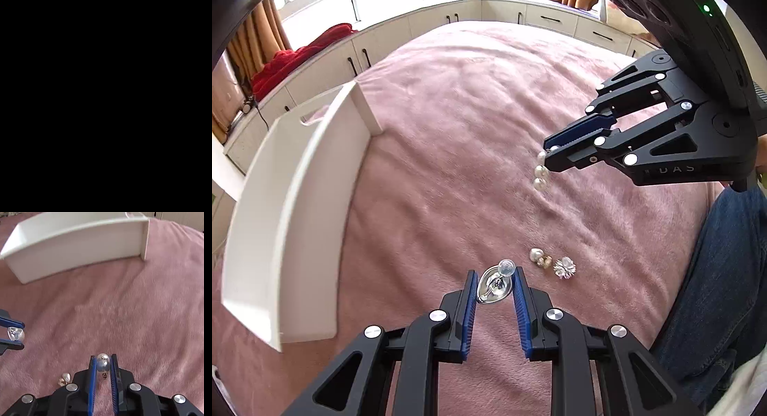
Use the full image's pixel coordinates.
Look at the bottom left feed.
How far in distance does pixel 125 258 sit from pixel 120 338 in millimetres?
182

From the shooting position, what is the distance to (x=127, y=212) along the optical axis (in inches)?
11.33

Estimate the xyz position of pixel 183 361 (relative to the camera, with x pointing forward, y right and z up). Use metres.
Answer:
(0.179, 0.119, -0.068)

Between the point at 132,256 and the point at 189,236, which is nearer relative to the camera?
the point at 132,256

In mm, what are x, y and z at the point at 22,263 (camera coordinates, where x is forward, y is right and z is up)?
(240, -156, 102)

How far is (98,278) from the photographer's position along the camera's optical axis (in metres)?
0.272

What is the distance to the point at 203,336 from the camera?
7.55 inches

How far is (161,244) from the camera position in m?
0.310

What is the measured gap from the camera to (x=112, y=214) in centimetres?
33.1

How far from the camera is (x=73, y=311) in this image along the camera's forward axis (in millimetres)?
240

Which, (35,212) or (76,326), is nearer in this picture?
(76,326)

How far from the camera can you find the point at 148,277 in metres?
0.260

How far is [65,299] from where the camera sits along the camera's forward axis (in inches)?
10.02

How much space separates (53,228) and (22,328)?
31.2cm

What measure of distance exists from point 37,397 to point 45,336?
0.100m

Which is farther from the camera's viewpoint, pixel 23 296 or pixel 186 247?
pixel 186 247

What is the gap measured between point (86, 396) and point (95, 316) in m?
0.165
